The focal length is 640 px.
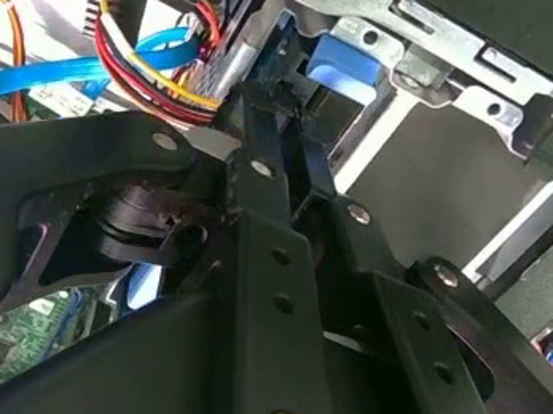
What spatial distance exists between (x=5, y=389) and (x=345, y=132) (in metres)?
0.117

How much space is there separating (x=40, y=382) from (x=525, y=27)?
0.110 m

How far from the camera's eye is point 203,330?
0.268 feet

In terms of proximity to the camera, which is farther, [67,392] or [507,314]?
[507,314]

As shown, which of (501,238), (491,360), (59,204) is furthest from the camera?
(501,238)

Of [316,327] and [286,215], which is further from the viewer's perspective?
[286,215]

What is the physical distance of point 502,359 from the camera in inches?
4.24

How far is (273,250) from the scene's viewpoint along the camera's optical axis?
3.64 inches

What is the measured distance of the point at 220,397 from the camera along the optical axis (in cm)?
6.9

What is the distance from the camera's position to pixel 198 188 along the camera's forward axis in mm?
115

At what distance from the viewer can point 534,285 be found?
166 millimetres

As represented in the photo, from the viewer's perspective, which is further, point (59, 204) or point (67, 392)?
point (59, 204)

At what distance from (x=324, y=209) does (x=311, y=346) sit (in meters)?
0.057

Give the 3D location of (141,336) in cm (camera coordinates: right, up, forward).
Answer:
(-1.6, -1.5, 7.5)

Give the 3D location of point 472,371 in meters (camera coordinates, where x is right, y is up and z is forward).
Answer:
(0.032, -0.027, 0.110)

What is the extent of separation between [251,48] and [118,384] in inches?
4.07

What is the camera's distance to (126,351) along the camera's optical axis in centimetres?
7.3

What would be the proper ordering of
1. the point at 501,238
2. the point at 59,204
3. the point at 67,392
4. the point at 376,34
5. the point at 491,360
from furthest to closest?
the point at 501,238, the point at 376,34, the point at 491,360, the point at 59,204, the point at 67,392

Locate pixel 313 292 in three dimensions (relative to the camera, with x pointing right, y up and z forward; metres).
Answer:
(0.005, -0.012, 0.088)

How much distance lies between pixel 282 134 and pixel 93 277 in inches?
2.57

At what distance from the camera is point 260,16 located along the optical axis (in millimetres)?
164

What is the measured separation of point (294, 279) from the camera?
3.48 inches
